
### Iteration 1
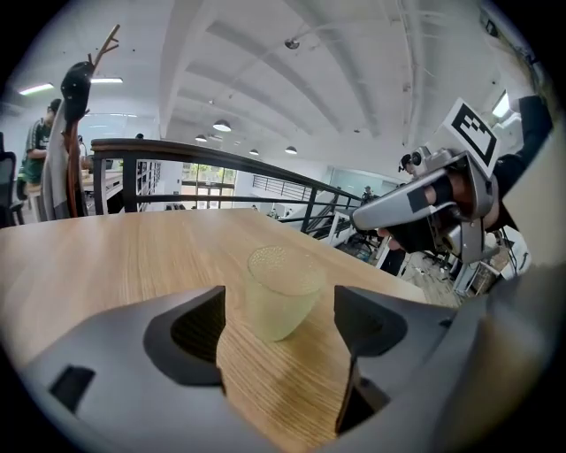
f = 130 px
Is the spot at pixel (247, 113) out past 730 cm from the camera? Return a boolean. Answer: False
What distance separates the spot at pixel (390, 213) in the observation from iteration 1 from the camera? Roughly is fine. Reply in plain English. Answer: It's 10 cm away.
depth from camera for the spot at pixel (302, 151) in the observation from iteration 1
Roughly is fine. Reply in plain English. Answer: 570 cm or so.

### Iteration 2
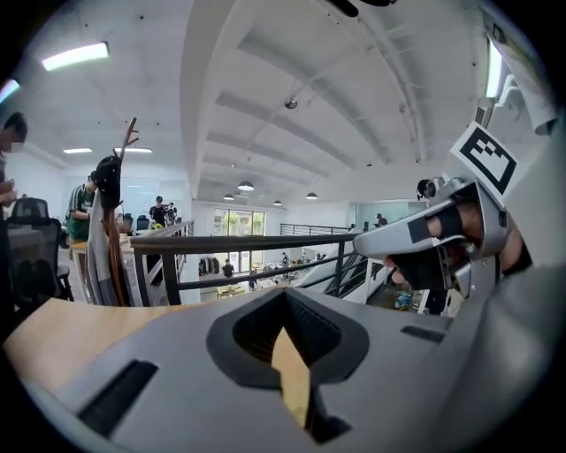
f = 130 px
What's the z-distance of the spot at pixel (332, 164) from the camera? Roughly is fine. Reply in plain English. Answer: Roughly 508 cm from the viewpoint.
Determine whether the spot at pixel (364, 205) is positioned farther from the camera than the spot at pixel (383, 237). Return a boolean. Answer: True
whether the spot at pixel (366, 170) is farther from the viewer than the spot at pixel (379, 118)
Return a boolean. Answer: True
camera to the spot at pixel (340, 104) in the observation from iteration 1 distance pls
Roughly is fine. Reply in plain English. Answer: Depth: 301 cm.
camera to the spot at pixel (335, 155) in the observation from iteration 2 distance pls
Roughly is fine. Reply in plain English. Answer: It's roughly 422 cm from the lens.
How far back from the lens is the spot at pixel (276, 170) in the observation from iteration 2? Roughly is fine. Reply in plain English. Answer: Roughly 559 cm.
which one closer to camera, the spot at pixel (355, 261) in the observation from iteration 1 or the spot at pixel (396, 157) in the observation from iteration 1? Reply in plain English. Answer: Pretty sure it's the spot at pixel (355, 261) in the observation from iteration 1.
